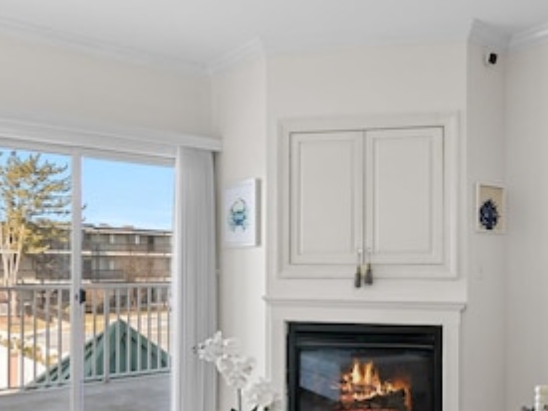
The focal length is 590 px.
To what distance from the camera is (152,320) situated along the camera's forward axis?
14.1 ft

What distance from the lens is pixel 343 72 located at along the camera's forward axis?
3.83m

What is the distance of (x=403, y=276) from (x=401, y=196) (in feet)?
1.61

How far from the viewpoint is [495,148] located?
3.81 metres

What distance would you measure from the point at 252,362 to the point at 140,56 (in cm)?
259

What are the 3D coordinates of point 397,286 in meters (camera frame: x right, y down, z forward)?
(0.76, 0.51, 3.61)

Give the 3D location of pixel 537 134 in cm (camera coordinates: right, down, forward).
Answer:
(162, -42, 373)

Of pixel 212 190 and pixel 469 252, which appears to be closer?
pixel 469 252

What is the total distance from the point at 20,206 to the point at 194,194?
113cm

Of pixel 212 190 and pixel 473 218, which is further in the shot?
pixel 212 190

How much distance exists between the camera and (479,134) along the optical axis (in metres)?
3.71

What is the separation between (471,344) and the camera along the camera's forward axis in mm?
3536

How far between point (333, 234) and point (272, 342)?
79 cm

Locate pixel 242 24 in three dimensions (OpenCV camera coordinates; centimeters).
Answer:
(-19, -105, 366)

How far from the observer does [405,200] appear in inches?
144

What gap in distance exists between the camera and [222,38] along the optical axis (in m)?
3.89

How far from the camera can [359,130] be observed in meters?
3.76

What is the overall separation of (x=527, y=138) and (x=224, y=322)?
235 cm

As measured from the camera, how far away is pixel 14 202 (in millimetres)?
3675

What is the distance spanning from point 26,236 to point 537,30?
11.0ft
